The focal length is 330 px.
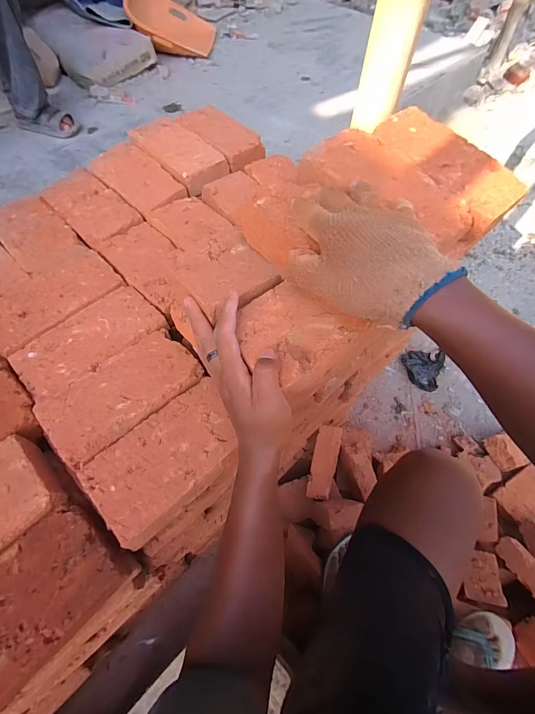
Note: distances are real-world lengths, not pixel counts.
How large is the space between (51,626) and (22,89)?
5.002ft

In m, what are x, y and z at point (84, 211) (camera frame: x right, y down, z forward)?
(-0.330, -0.263, 0.602)

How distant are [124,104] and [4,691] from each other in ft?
5.58

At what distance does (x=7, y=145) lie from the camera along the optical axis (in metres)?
1.19

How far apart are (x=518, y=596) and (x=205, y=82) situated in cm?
205.8

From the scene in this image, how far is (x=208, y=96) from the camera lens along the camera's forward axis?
140.7cm

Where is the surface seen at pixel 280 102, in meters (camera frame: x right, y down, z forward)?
(0.054, -1.050, 1.378)

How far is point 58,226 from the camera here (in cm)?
58.3

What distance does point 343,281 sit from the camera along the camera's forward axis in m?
0.27

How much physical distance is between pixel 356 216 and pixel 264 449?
0.23m

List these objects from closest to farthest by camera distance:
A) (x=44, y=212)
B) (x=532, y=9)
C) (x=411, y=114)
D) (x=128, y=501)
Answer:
(x=128, y=501) < (x=411, y=114) < (x=44, y=212) < (x=532, y=9)

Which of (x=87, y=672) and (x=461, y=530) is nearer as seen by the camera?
(x=461, y=530)

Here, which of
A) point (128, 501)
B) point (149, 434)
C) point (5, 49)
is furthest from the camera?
point (5, 49)

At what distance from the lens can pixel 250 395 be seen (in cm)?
30.5

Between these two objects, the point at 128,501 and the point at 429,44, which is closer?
the point at 128,501

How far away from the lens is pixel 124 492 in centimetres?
35.0

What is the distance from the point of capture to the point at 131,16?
4.762 feet

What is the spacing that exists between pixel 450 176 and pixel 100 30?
1.76 meters

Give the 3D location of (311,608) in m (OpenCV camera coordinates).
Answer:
(0.104, 0.593, 0.787)

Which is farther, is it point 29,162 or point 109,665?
point 29,162

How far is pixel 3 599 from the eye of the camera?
1.027 ft

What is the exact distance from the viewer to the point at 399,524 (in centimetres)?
50.0

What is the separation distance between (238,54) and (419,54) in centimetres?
87.7
